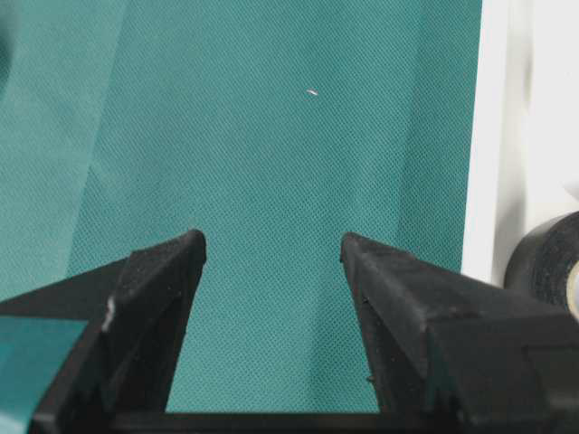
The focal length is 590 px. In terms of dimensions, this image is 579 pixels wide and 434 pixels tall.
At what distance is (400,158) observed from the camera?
253 millimetres

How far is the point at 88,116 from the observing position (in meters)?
0.241

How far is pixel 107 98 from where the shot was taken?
0.243 metres

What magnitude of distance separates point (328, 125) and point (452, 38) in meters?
0.073

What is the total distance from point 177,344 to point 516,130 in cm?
19.1

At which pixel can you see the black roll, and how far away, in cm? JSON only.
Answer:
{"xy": [547, 258], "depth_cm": 22.7}

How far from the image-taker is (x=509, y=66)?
0.863 ft

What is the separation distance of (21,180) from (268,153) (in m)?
0.099

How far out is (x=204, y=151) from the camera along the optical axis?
244mm

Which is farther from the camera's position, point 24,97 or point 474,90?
point 474,90

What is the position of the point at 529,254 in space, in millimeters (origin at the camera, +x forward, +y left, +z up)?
(230, -95, -11)

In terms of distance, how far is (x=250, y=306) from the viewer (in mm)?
234

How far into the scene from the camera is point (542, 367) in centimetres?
7.9

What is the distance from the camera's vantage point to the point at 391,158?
0.253 m

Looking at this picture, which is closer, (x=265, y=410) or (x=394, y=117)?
(x=265, y=410)

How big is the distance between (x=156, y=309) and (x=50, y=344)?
0.107 ft

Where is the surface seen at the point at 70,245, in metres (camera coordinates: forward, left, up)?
(0.230, 0.084, -0.008)
